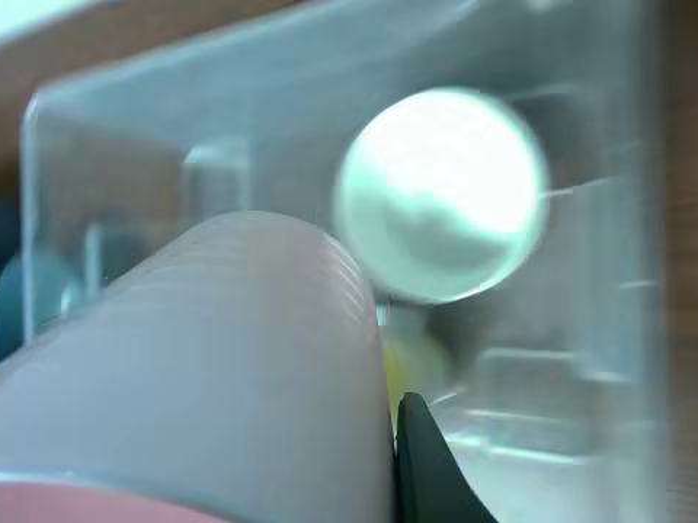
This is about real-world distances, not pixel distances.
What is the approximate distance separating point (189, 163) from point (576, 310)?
363 mm

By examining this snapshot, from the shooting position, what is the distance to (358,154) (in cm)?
28.5

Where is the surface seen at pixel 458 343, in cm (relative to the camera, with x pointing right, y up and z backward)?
(7.9, -5.9, -33.2)

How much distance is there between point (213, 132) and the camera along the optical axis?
1.385 ft

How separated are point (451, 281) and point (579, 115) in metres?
0.135

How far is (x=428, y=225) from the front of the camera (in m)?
0.286

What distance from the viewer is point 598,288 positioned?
28.7cm

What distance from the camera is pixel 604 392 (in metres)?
0.285

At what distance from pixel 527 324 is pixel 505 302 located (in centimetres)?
2.0

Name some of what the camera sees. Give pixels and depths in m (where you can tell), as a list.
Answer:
- container [605, 173]: 0.285 m
- pink cup [213, 362]

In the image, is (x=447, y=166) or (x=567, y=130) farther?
(x=567, y=130)

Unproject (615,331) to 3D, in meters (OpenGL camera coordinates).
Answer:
(0.167, -0.044, -0.282)

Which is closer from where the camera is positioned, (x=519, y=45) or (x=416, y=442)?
(x=416, y=442)

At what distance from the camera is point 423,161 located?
27.0 centimetres

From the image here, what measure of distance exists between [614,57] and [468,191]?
5.35 inches

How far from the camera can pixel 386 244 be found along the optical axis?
29.4 centimetres

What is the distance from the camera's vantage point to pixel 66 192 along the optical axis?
360 millimetres

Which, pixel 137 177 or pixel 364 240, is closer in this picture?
pixel 364 240
